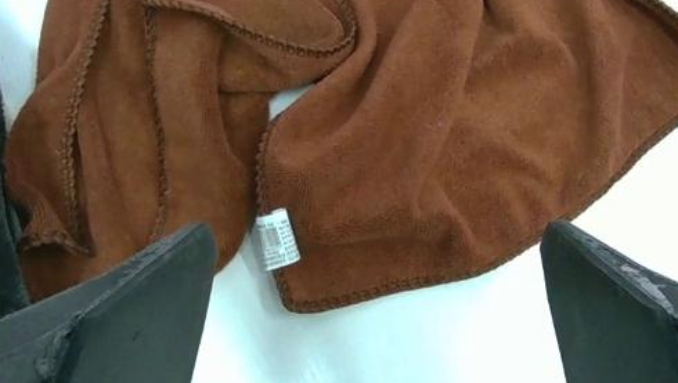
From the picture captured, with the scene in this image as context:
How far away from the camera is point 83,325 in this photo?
8.9cm

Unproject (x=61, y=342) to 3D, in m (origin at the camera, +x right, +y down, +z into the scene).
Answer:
(-0.037, 0.020, 0.083)

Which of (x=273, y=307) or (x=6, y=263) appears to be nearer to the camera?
(x=6, y=263)

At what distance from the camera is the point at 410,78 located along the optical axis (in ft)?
0.886

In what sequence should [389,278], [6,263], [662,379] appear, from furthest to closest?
[389,278] > [6,263] > [662,379]

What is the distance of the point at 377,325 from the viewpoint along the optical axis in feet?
0.884

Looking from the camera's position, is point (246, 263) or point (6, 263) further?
point (246, 263)

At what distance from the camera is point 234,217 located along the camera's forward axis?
10.57 inches

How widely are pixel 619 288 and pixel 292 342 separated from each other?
0.192m

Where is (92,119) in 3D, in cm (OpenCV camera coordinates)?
(-11.3, -3.3, 28.2)

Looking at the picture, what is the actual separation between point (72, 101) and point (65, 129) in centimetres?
1.3

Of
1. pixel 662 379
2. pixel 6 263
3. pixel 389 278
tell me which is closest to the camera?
pixel 662 379

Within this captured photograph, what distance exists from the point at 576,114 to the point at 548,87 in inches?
0.74

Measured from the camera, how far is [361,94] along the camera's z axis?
275 mm

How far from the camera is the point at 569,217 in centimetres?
27.4

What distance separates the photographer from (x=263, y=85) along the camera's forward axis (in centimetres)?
27.6

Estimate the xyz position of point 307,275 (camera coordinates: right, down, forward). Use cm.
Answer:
(-1.3, 3.7, 26.9)

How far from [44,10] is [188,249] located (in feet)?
0.782

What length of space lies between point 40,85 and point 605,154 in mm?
265

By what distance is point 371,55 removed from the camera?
280 millimetres

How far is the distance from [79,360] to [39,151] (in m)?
0.218

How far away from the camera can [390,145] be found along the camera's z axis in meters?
0.268
